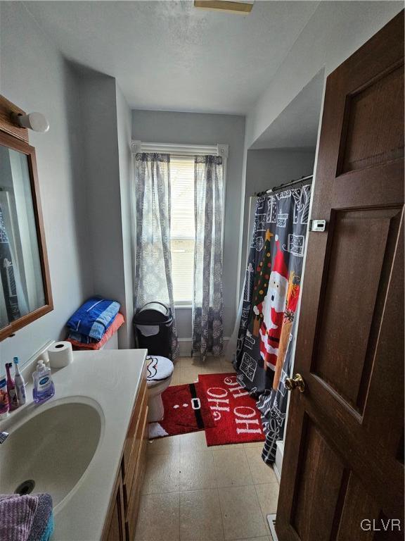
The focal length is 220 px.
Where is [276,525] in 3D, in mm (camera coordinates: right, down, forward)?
(380, 1307, 1119)

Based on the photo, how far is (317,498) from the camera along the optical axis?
825 millimetres

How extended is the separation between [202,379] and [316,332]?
1741 mm

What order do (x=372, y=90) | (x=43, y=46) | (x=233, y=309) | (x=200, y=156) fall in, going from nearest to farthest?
(x=372, y=90), (x=43, y=46), (x=200, y=156), (x=233, y=309)

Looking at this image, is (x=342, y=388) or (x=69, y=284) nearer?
(x=342, y=388)

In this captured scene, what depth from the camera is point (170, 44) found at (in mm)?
1322

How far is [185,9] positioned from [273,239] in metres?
1.46

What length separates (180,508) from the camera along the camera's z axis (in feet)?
4.04

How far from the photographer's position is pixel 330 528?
75cm

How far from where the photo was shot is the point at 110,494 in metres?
0.63

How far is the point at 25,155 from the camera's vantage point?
3.38 feet

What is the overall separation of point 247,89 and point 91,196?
1.54 meters

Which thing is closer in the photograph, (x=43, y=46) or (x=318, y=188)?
(x=318, y=188)

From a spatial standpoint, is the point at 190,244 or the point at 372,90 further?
the point at 190,244

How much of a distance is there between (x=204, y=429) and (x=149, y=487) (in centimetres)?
53

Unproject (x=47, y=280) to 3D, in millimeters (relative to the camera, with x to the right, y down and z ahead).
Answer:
(-832, 51, 1171)

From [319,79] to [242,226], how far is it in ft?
4.46

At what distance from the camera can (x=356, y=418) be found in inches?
25.8

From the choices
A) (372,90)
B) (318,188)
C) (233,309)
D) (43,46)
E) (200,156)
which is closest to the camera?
(372,90)

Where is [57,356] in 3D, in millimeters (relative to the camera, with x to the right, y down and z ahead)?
(-762, 452, 1145)

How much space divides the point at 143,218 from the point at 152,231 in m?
0.16

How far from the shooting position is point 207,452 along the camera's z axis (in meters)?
1.55

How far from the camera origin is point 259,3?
1.06m
